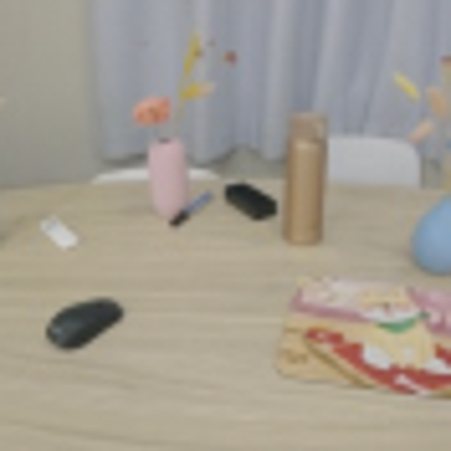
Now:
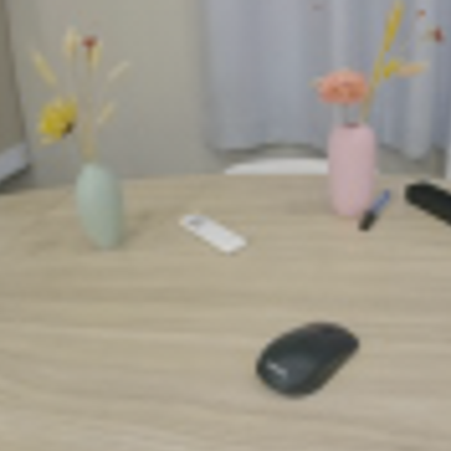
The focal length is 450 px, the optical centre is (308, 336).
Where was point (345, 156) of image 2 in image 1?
[159, 166]
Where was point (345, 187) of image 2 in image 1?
[161, 191]
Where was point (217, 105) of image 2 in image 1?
[103, 118]
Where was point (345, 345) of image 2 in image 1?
[111, 314]
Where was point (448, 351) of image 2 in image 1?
[192, 318]
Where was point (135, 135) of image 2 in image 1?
[38, 146]
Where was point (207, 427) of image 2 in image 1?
[10, 370]
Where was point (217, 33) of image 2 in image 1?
[103, 54]
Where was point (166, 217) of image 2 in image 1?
[33, 222]
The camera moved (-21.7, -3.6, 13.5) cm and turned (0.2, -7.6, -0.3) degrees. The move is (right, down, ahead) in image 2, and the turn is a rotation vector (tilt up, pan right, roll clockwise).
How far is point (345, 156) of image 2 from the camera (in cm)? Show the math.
Same point in image 1: (159, 166)
Lens distortion: too large to triangulate
Depth ~ 61.2 cm
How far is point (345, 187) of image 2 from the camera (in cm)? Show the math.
Same point in image 1: (161, 191)
Lens distortion: too large to triangulate
Depth ~ 64.2 cm
